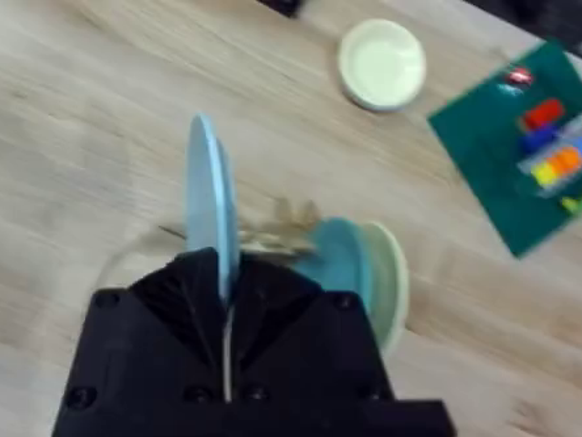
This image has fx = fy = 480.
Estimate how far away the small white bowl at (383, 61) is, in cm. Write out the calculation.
Actual size: about 8.2 cm
Edge pixels: (337, 65), (426, 65)
Apparent size = 426 - 337 = 89 px
Depth = focal length * actual size / apparent size = 480 * 8.2 / 89 = 44.2 cm
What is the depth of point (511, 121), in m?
0.457
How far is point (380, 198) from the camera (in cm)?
43.9
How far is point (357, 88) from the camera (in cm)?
42.5
